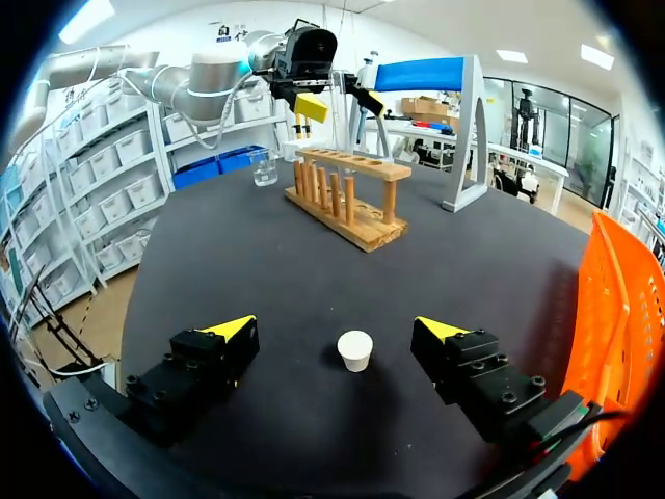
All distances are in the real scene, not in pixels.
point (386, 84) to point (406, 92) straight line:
3.50 meters
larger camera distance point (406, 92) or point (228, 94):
point (406, 92)
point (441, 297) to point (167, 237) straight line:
0.43 meters
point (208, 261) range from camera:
0.25 meters
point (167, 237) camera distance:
0.32 meters
